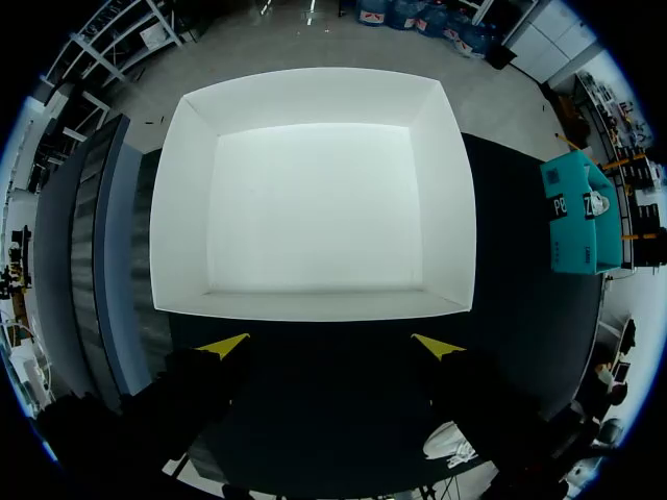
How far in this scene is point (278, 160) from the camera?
0.34 metres

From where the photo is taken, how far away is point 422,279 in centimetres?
34.4

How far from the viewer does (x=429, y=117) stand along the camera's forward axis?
0.855 feet

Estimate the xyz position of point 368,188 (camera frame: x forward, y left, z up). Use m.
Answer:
(0.345, -0.060, 0.110)

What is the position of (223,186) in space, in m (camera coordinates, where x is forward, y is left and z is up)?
(0.343, 0.191, 0.121)

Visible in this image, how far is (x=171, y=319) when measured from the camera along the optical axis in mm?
343

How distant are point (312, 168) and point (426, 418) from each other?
55.1 centimetres

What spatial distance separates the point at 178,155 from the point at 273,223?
7.49 inches

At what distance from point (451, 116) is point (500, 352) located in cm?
47.7

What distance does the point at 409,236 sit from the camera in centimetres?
34.6

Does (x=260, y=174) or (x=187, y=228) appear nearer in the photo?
(x=187, y=228)

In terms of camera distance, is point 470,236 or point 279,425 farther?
point 279,425

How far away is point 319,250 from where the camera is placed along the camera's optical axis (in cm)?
34.5

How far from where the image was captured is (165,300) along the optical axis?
0.22 meters

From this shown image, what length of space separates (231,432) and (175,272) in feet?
1.30

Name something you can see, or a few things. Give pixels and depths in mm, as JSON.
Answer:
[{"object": "shoebox", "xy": [314, 199], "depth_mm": 344}]

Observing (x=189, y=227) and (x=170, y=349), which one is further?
(x=170, y=349)

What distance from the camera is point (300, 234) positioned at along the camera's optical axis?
34.4cm
